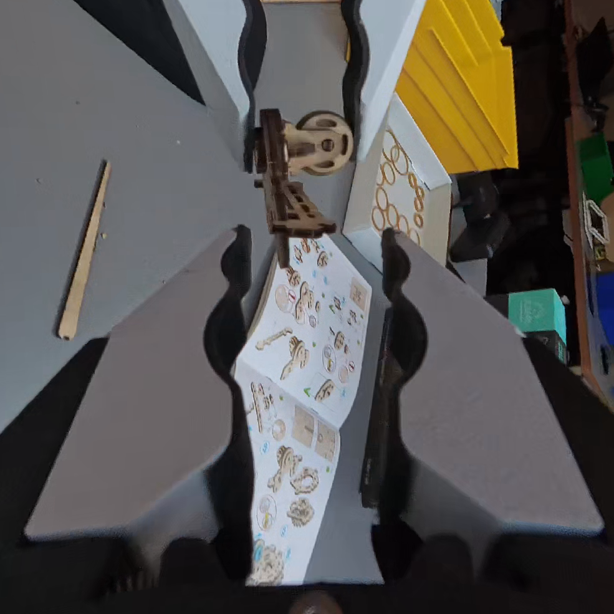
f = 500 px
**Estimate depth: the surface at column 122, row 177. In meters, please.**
0.297 m.

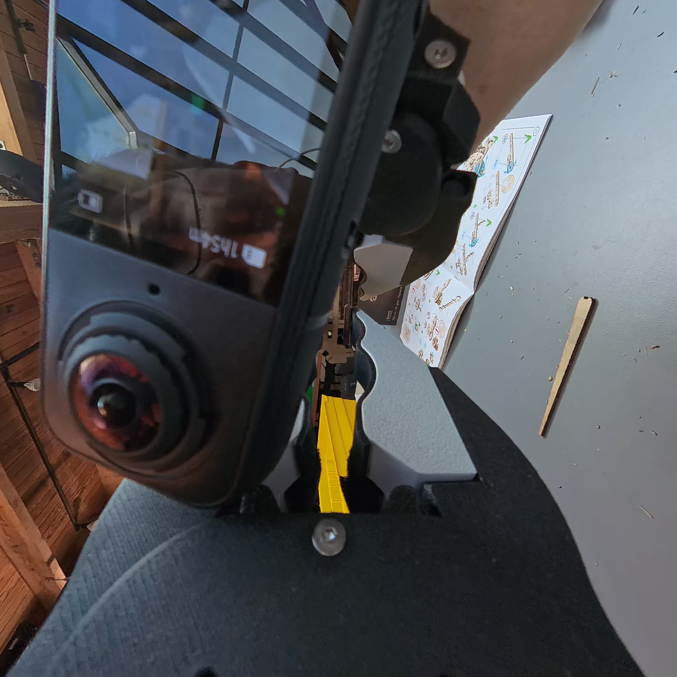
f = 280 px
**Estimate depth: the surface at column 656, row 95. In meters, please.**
0.157 m.

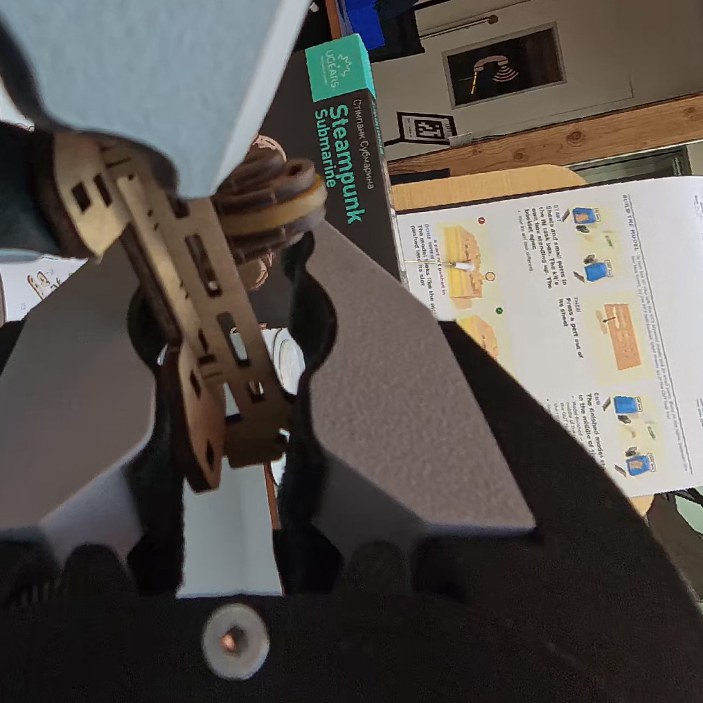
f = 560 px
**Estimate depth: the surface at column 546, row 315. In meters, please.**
0.564 m.

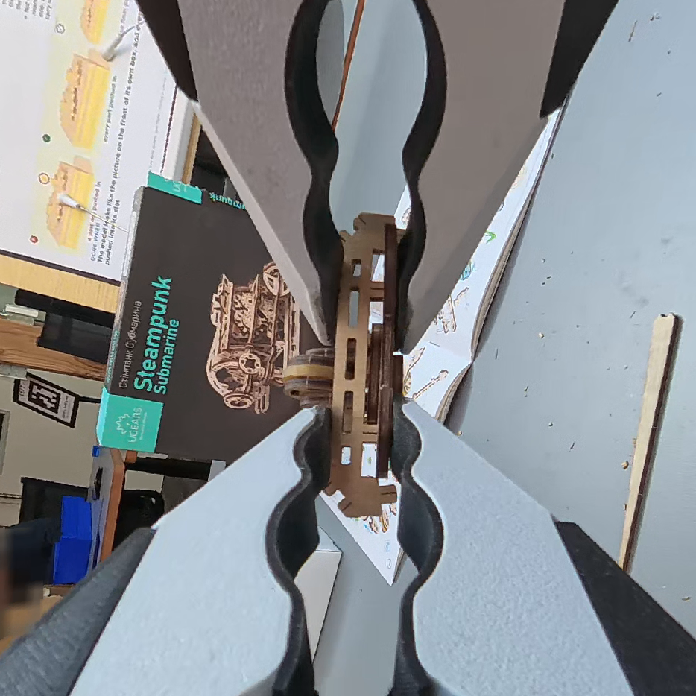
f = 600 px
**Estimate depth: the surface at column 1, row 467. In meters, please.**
4.402 m.

